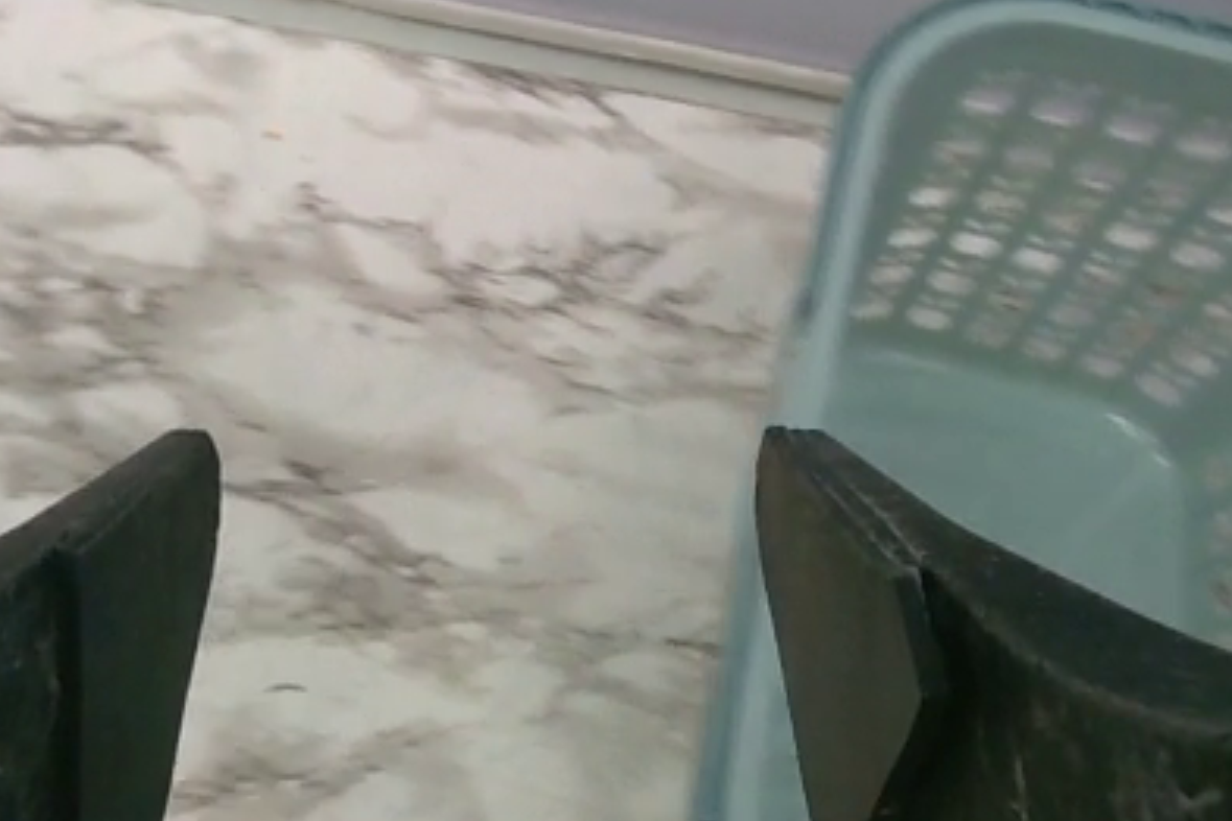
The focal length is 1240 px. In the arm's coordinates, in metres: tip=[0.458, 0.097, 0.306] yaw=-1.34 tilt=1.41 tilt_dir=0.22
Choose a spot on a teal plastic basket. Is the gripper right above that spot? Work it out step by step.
Teal plastic basket: at (1167, 299)
Spot straight below the gripper: (459, 809)
Error right in the picture: about 0.239 m
Error up in the picture: about 0.150 m
Picture right, in the arm's axes = (cos(yaw), sin(yaw)) = (cos(-1.34), sin(-1.34)) = (0.229, -0.973)
Picture up, in the arm's axes = (-sin(yaw), cos(yaw)) = (0.973, 0.229)
Move = error right * picture right + error up * picture up = 0.239 * (0.229, -0.973) + 0.150 * (0.973, 0.229) = (0.201, -0.198) m
Target = tip + move = (0.458, 0.097) + (0.201, -0.198) = (0.659, -0.101) m
Distance to move = sqrt(0.201^2 + (-0.198)^2) = 0.282 m
Lined up (within 0.02 m)? 0.282 >= 0.02, so no
